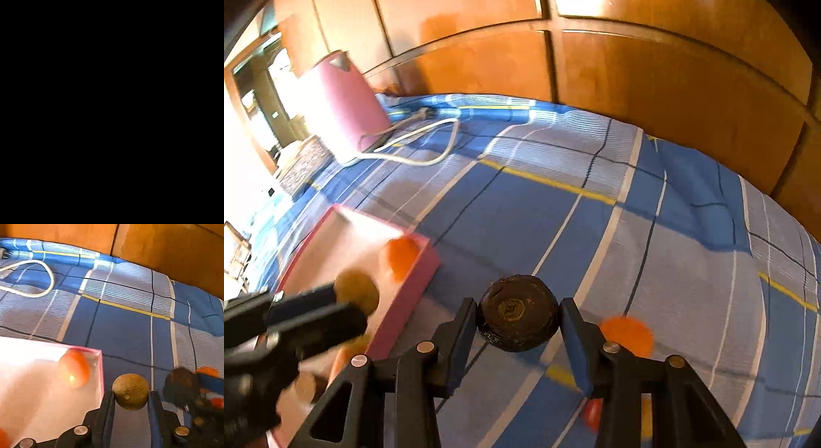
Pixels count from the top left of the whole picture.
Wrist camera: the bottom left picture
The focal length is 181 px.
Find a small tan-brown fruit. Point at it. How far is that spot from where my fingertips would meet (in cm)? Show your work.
Where the fingertips would meet: at (129, 395), depth ≈ 13.1 cm
Small tan-brown fruit: at (131, 391), depth ≈ 11.9 cm
Forward = object depth - fingertip depth = 11.9 - 13.1 = -1.2 cm
Right of the fingertips ≈ 0.1 cm
Down from the fingertips ≈ -0.6 cm
Distance = √(forward² + right² + down²) = √((-1.2)² + 0.1² + (-0.6)²) = 1.3 cm
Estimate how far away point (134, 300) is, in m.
0.325
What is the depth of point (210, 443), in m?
0.069
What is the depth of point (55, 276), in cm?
30.6
